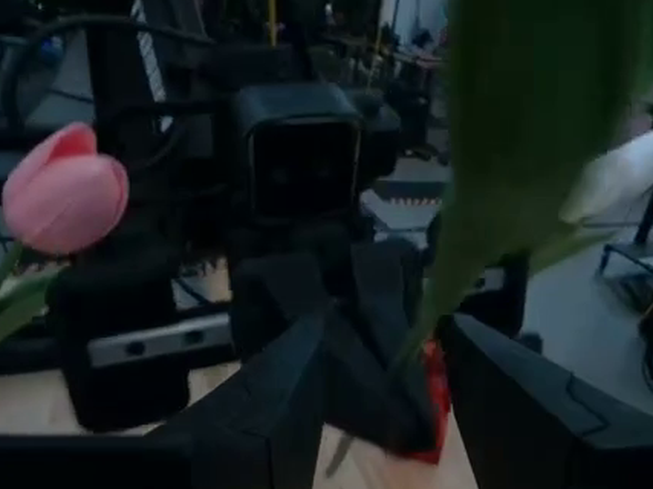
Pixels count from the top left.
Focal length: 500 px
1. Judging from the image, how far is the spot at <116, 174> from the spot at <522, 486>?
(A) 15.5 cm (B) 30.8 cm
(A) 15.5 cm
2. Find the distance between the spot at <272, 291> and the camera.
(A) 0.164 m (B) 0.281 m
(A) 0.164 m
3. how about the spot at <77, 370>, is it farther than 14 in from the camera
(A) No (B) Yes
(A) No
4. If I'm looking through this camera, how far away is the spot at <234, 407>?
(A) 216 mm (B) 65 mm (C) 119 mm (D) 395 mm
(B) 65 mm
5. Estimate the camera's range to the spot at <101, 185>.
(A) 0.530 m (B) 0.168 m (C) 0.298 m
(B) 0.168 m
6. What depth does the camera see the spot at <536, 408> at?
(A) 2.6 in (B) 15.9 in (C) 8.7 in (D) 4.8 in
(A) 2.6 in
